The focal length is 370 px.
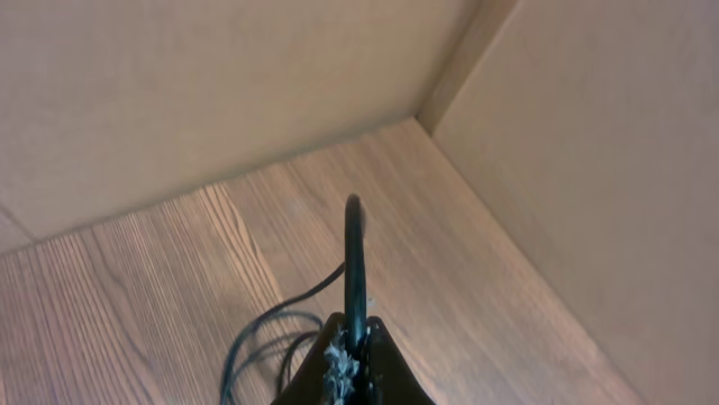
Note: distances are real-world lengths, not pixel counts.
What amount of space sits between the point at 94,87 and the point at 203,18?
0.391ft

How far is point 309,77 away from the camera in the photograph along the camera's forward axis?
0.488 meters

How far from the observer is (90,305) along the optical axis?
0.418 m

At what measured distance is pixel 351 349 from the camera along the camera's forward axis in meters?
0.079

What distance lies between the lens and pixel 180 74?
1.234 ft

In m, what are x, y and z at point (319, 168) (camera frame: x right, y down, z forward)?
(-0.068, -0.058, 0.601)

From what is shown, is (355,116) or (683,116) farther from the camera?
(355,116)

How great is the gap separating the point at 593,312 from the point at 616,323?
31 mm

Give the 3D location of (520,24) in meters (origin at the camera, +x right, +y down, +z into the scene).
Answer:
(0.216, -0.242, 0.488)

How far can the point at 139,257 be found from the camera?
1.504ft

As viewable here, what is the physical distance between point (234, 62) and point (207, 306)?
0.291 metres

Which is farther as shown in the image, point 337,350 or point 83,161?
point 83,161

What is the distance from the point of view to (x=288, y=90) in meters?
0.487

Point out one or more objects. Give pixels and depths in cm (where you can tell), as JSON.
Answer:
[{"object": "cardboard walls", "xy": [563, 170], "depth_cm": 50.8}, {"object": "cables", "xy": [353, 249]}]

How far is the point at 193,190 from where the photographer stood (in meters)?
0.523

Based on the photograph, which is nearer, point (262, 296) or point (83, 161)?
point (83, 161)

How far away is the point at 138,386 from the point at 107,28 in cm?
35.6

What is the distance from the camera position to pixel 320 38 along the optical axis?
448 mm
